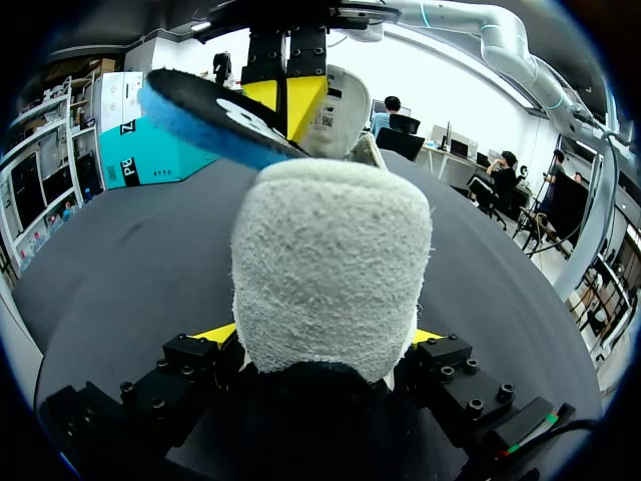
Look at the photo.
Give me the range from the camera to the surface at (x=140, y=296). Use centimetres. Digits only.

13.0

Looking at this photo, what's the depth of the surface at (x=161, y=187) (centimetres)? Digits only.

32.5

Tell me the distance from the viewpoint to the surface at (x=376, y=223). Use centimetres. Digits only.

4.3

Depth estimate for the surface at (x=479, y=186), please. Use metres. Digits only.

2.471

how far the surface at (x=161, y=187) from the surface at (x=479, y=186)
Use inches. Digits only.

141.6

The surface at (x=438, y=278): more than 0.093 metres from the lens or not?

yep

